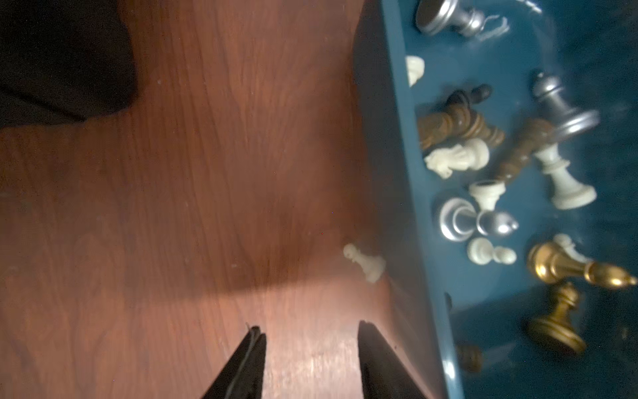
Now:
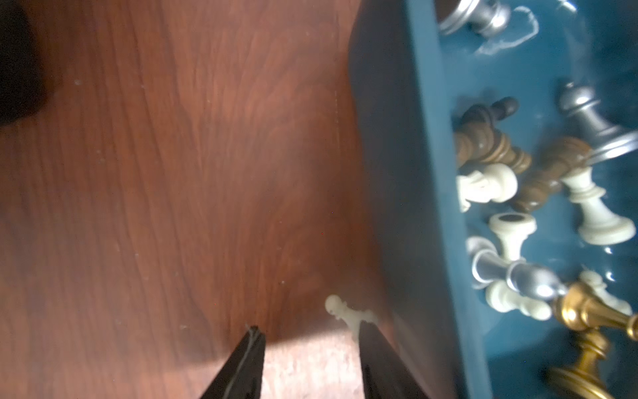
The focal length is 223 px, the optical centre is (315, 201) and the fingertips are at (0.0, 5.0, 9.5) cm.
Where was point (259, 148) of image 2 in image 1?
[290, 128]
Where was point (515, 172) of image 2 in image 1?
[489, 145]
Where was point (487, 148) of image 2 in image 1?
[465, 124]
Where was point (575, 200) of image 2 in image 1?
[546, 172]
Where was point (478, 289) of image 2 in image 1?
[459, 242]
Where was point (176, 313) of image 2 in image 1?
[229, 255]
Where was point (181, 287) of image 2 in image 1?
[233, 235]
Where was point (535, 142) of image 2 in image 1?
[510, 124]
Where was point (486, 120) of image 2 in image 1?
[464, 102]
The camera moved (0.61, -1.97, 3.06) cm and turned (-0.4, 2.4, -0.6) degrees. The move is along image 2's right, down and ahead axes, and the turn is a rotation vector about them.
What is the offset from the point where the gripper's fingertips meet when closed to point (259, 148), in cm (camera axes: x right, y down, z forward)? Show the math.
In image 1: (290, 128)
Lens distortion: small
Corrected for the turn = (290, 128) rotated by (0.4, -2.4, 0.6) degrees = (281, 126)
Shift in x = 281 − 259 = 22 px
Pixels from centre = 281 − 315 = -34 px
Depth = (focal length × move right − pixels from centre × move ahead) ÷ shift = (223 × 0.61 − (-34) × 3.06) ÷ 22 = (136.03 − (-104.04)) ÷ 22 = 240.07 ÷ 22 = 10.9 cm
Right of the camera ≈ -2.8 cm
Down from the camera ≈ -2.4 cm
From the fingertips = (right, down, depth) − fingertips = (-2.8, -2.4, 10.9) − (0.0, 5.0, 9.5) = (-2.8, -7.4, 1.4) cm
Is that point where the fingertips would close? no
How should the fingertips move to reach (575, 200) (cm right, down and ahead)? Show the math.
In image 1: (546, 172)
Lens distortion: small
Corrected for the turn = (546, 172) rotated by (0.4, -2.4, 0.6) degrees = (528, 174)
Shift in x = 528 − 575 = -47 px
Pixels from centre = 528 − 315 = 213 px
Depth = (focal length × move right − pixels from centre × move ahead) ÷ shift = (223 × 0.61 − 213 × 3.06) ÷ (-47) = (136.03 − 651.78) ÷ (-47) = -515.75 ÷ (-47) = 11.0 cm
Right of the camera = (x − centre x) × depth ÷ focal length = (575 − 315) × 11.0 ÷ 223 = 12.8 cm
Down from the camera = (y − centre y) × depth ÷ focal length = (200 − 201) × 11.0 ÷ 223 = 0.0 cm
From the fingertips = (right, down, depth) − fingertips = (12.8, 0.0, 11.0) − (0.0, 5.0, 9.5) = (12.8, -5.0, 1.5) cm
Is that point where the fingertips would close? no
